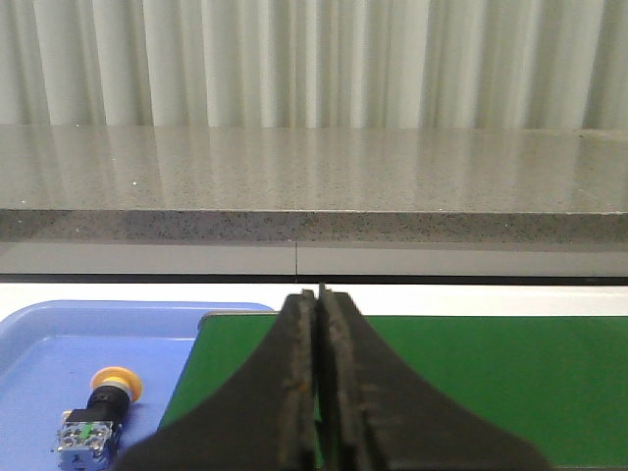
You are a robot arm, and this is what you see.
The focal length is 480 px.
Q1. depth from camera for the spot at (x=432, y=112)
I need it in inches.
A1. 43.0 inches

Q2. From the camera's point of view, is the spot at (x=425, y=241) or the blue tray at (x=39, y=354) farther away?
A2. The spot at (x=425, y=241)

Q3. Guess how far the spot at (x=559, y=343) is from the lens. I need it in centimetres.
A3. 35.4 centimetres

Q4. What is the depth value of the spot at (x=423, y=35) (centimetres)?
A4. 101.8 centimetres

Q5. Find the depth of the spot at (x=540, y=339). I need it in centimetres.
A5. 36.1 centimetres

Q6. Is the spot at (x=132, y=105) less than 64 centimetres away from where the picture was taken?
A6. No

